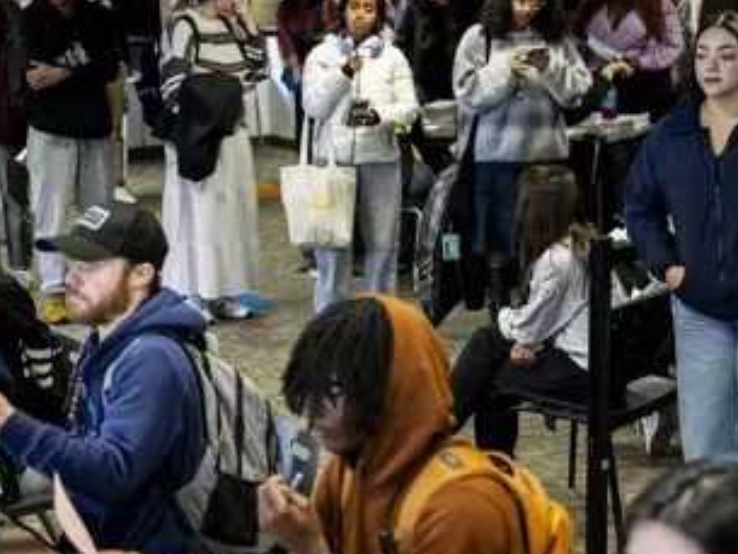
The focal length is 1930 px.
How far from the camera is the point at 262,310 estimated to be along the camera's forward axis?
336 inches

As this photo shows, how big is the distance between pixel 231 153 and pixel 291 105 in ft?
16.4

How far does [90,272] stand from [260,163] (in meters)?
9.13

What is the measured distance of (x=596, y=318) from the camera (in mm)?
4884

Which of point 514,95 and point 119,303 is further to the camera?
point 514,95

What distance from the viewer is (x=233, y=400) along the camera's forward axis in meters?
3.74

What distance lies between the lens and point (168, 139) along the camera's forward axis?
26.4 ft

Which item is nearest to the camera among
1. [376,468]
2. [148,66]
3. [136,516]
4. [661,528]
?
[661,528]

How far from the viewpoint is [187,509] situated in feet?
12.3

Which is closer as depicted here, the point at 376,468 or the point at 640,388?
the point at 376,468

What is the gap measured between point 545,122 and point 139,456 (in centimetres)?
431

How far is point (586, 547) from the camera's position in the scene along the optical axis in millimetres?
5231

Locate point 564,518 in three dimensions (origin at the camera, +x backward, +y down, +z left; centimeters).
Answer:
(-293, 37, -30)

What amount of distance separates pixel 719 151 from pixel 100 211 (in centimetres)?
171

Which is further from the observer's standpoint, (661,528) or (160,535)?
(160,535)

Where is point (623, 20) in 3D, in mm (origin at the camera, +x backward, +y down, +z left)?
(-9408, -1255, -1242)

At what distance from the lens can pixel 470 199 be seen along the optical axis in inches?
299

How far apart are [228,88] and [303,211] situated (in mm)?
715

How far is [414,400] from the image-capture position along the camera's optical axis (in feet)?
9.55

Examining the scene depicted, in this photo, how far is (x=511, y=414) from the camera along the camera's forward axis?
5.60 meters

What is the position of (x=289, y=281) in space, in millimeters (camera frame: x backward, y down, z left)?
(-9154, 24, 375)

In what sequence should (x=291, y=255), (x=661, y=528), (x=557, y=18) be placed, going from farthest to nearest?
(x=291, y=255) > (x=557, y=18) > (x=661, y=528)

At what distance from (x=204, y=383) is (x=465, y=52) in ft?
13.3
